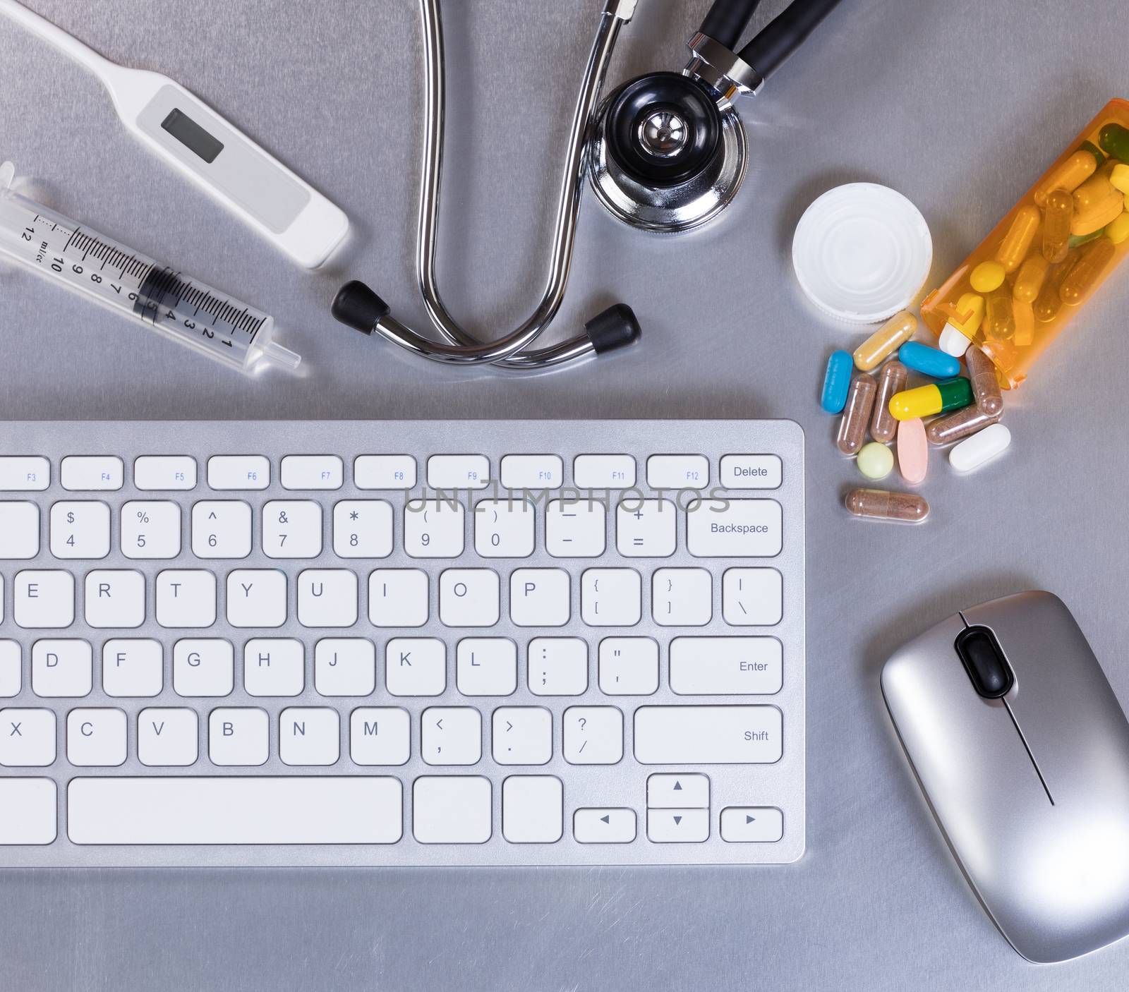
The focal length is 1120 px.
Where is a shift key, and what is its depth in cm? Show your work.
Position in the image: (707, 735)
Edges: (635, 736), (782, 735)
Apparent size = √((782 - 635)² + (736 - 735)²) = 147 px
Actual size ≈ 3.7 cm
Distance = focal length · actual size / apparent size = 1120 · 3.7 / 147 = 28.2 cm
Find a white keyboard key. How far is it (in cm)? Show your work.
Position in the image: (236, 809)
Edges: (69, 811), (401, 809)
Apparent size = √((401 - 69)² + (811 - 809)²) = 332 px
Actual size ≈ 8.3 cm
Distance = focal length · actual size / apparent size = 1120 · 8.3 / 332 = 28.0 cm
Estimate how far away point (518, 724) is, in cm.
28.1
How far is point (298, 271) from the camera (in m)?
0.305
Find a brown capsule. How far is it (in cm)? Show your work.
Position in the image: (856, 414)
Edges: (846, 454), (866, 374)
Apparent size = √((866 - 846)² + (454 - 374)²) = 82 px
Actual size ≈ 2.2 cm
Distance = focal length · actual size / apparent size = 1120 · 2.2 / 82 = 30.0 cm
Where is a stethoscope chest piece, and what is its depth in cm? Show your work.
Position in the image: (666, 154)
Edges: (653, 73), (680, 231)
Apparent size = √((680 - 653)² + (231 - 73)²) = 160 px
Actual size ≈ 4.1 cm
Distance = focal length · actual size / apparent size = 1120 · 4.1 / 160 = 28.7 cm
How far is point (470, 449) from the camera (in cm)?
28.4
